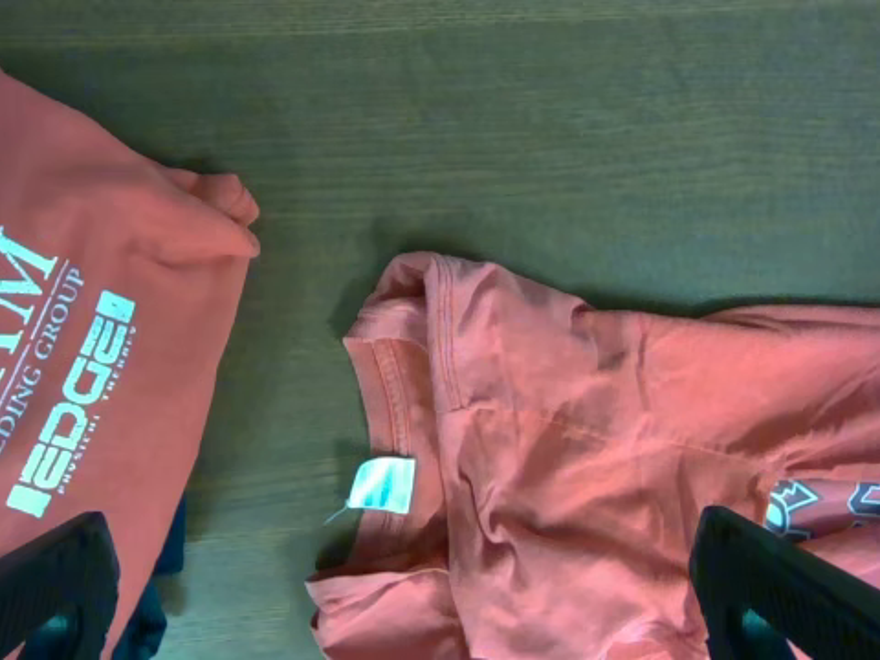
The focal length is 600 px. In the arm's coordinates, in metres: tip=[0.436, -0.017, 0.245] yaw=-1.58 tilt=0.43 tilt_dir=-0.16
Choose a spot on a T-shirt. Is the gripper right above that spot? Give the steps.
T-shirt: at (33, 257)
Spot straight below the gripper: (376, 376)
Gap right in the picture ≈ -0.140 m
Gap up in the picture ≈ 0.057 m
Picture right, in the arm's axes = (cos(yaw), sin(yaw)) = (cos(-1.58), sin(-1.58)) = (-0.009, -1.000)
Picture up, in the arm's axes = (-sin(yaw), cos(yaw)) = (1.000, -0.009)
Move = gap right × picture right + gap up × picture up = -0.140 × (-0.009, -1.000) + 0.057 × (1.000, -0.009) = (0.058, 0.139) m
Target = tip + move = (0.436, -0.017) + (0.058, 0.139) = (0.494, 0.122) m
Length of the move = √(0.058² + 0.139²) = 0.151 m
Lined up (within 0.02 m)? 0.151 ≥ 0.02, so no
